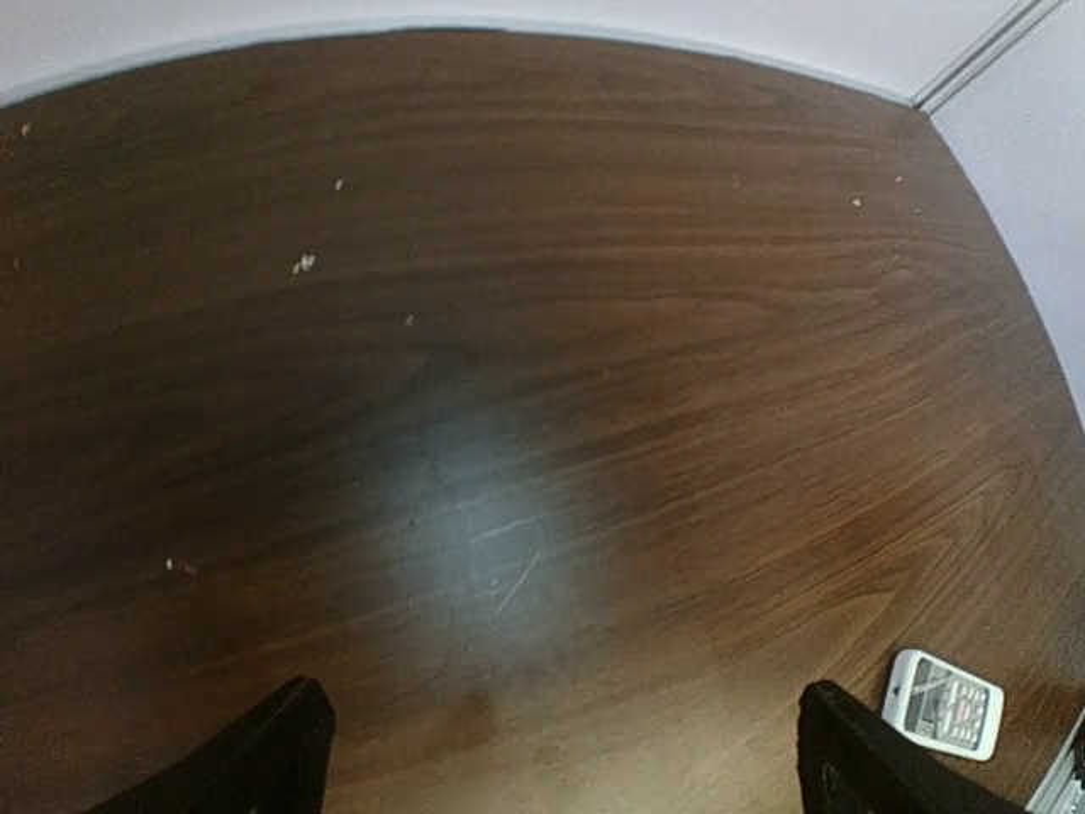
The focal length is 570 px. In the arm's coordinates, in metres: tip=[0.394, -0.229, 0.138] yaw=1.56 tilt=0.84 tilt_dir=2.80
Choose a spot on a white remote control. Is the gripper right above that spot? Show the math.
White remote control: at (943, 708)
Where the gripper would land: (451, 668)
Offset right in the picture ≈ 0.289 m
Offset up in the picture ≈ -0.051 m
Picture right, in the arm's axes = (cos(yaw), sin(yaw)) = (cos(1.56), sin(1.56)) = (0.011, 1.000)
Picture up, in the arm's axes = (-sin(yaw), cos(yaw)) = (-1.000, 0.011)
Move = offset right × picture right + offset up × picture up = 0.289 × (0.011, 1.000) + (-0.051) × (-1.000, 0.011) = (0.054, 0.288) m
New position = tip + move = (0.394, -0.229) + (0.054, 0.288) = (0.448, 0.059) m
Distance to move = √(0.054² + 0.288²) = 0.293 m
Lined up (within 0.02 m)? 0.293 ≥ 0.02, so no
